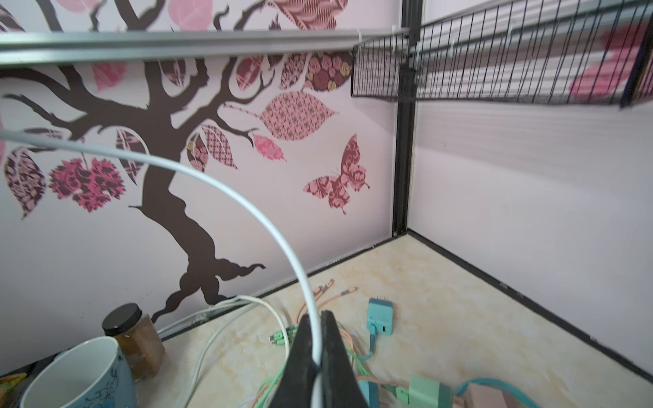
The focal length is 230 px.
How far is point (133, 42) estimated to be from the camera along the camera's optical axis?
12.16 inches

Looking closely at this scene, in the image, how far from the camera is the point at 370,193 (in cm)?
61.7

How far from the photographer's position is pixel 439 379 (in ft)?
1.037

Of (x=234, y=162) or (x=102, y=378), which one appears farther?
(x=234, y=162)

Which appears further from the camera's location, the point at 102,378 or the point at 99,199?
the point at 99,199

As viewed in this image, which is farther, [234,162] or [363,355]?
[234,162]

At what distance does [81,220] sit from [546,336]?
0.750m

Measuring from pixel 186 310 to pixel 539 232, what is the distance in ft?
2.273

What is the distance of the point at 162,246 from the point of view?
1.407 ft

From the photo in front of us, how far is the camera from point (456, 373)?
32.1 cm

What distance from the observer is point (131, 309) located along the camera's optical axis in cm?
33.1

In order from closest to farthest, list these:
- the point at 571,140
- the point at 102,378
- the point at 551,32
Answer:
the point at 102,378 < the point at 551,32 < the point at 571,140

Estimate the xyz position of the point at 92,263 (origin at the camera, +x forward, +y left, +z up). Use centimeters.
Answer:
(38.8, 38.1, -11.2)

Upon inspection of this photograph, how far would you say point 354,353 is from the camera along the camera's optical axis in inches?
13.77

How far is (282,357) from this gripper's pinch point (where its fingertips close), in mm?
332

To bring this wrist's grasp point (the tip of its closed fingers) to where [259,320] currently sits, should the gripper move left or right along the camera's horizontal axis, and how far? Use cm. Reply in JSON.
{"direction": "left", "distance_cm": 10.5}

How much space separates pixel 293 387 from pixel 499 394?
340 mm

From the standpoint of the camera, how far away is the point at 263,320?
1.387ft

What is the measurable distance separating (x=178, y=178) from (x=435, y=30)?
0.574 m

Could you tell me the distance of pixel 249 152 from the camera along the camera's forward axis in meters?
0.449

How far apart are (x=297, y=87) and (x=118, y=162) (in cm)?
32.8

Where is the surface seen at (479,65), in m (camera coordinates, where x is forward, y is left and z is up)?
(0.413, -0.294, 0.217)

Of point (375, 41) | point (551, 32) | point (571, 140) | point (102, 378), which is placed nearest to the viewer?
point (102, 378)

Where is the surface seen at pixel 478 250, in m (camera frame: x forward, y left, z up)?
(0.502, -0.355, -0.117)

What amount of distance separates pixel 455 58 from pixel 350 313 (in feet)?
1.602

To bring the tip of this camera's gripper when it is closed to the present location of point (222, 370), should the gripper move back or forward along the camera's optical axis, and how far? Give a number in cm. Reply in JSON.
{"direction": "forward", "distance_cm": 25.5}

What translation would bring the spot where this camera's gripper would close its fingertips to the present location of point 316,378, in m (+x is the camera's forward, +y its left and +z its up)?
(-0.028, -0.001, 0.000)
